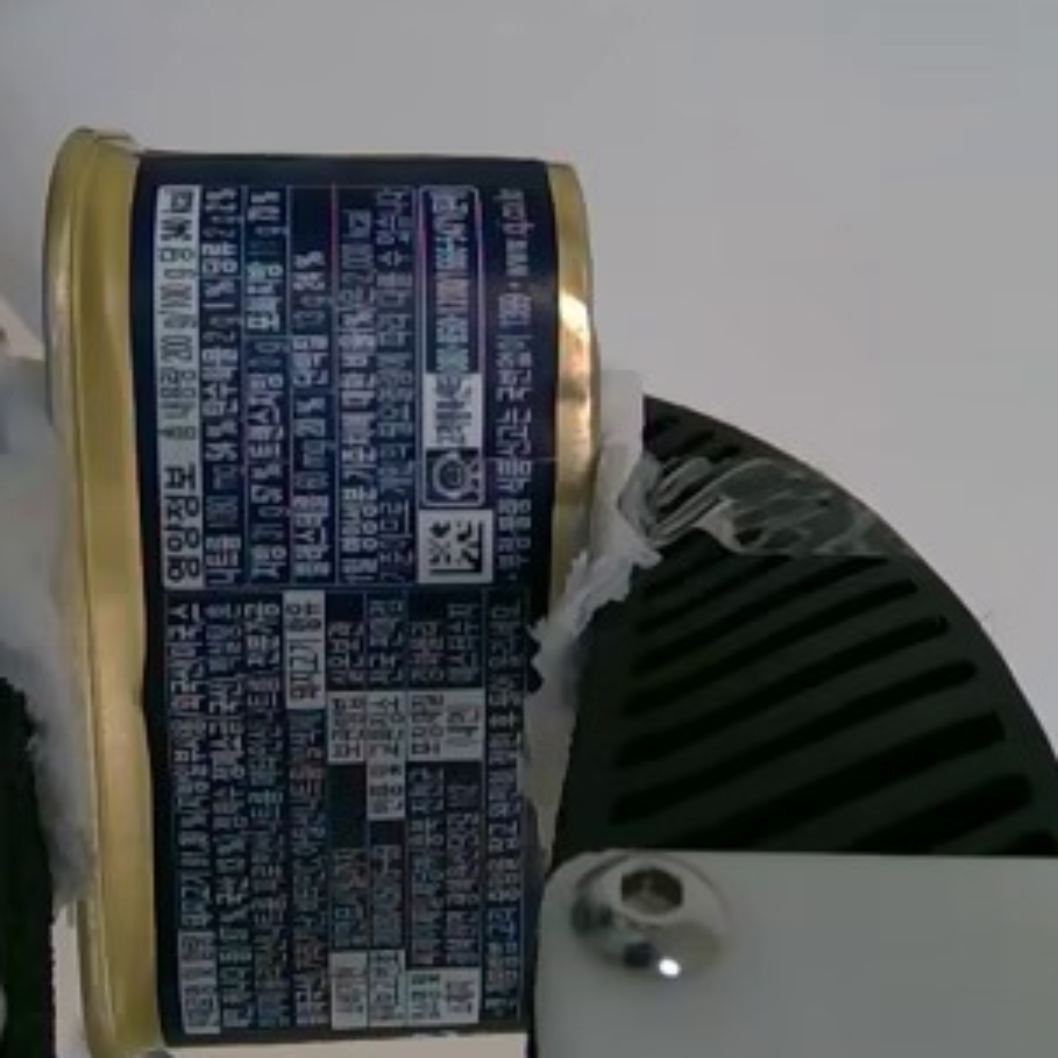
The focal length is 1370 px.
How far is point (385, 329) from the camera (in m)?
0.110
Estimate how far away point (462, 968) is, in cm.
12.1
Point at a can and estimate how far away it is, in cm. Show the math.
Location: (347, 602)
Edge pixels: (313, 157), (359, 1035)
Size in pixels = √((359 - 313)² + (1035 - 157)²) = 879 px
Physical size ≈ 7.7 cm
Depth = focal length · physical size / size in pixels = 1370 · 7.7 / 879 = 12.0 cm
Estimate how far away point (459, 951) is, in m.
0.120
